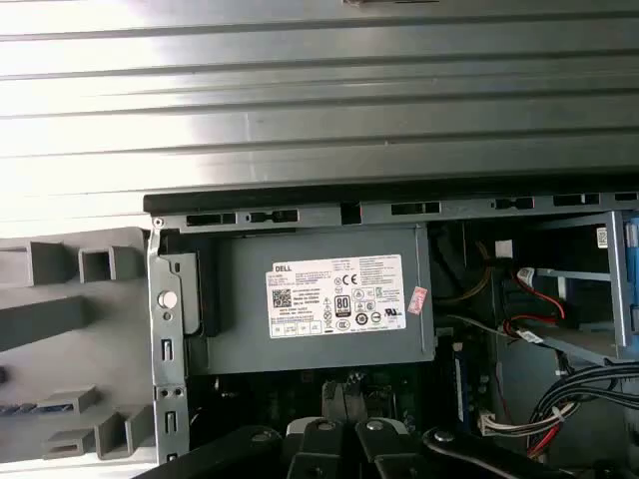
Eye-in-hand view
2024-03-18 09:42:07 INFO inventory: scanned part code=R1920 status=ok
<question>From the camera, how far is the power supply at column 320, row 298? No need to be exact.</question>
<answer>approx. 22 cm</answer>
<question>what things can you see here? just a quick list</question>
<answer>open computer case, power supply, cables, grey plastic panel, gripper</answer>
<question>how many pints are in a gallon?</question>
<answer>there are 8 pints in a gallon.</answer>
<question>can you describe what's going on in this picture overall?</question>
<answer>an opened desktop computer case is lying on a ridged metal surface, with its insides showing. there's a grey metal box with a white label in the middle and bundles of cables on the right. black gripper parts poke in from the bottom edge.</answer>
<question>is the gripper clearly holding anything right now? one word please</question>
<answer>no</answer>
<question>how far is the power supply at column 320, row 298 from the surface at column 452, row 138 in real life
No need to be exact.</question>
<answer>approx. 25 cm</answer>
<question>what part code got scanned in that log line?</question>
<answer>the scanned part code was R1920.</answer>
